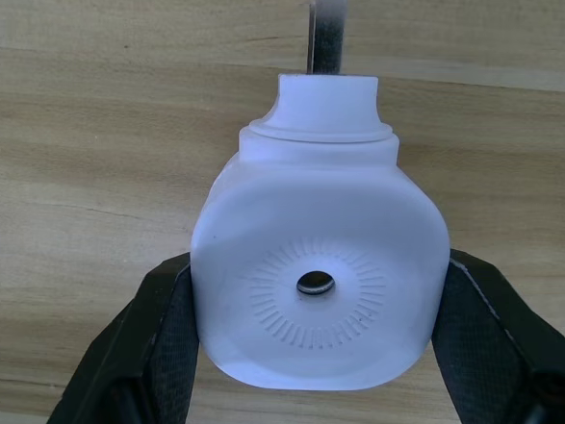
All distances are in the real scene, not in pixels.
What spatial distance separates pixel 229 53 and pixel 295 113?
0.152 feet

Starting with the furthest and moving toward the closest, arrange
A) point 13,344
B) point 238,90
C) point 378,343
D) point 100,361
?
point 13,344
point 238,90
point 378,343
point 100,361

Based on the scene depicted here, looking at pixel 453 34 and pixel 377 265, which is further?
pixel 453 34

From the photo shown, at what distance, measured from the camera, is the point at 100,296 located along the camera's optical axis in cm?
13.4

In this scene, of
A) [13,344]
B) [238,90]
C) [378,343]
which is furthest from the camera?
[13,344]

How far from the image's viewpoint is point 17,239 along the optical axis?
12.9cm

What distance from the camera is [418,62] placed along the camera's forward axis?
10.7 centimetres

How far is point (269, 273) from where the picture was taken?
8.0 cm

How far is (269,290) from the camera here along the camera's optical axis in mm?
82

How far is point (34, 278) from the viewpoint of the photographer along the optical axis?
133 millimetres

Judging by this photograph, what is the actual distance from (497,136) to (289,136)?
2.90 inches

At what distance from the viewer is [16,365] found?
0.147 meters

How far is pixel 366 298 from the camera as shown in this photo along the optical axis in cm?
8.3

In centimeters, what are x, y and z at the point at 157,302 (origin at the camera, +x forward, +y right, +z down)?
(7.1, -2.4, 1.7)

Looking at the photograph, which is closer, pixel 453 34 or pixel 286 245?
pixel 286 245

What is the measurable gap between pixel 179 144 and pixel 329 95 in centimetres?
6.1

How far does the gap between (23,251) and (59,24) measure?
7.7cm

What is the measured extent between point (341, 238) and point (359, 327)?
0.024 m

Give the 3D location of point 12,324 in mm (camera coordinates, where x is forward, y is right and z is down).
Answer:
(139, -103, 43)

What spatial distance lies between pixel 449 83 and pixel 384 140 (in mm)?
48

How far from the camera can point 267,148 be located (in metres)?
0.077

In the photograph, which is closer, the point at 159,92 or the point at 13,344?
the point at 159,92

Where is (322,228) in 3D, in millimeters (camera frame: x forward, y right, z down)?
(75, 8, 3)
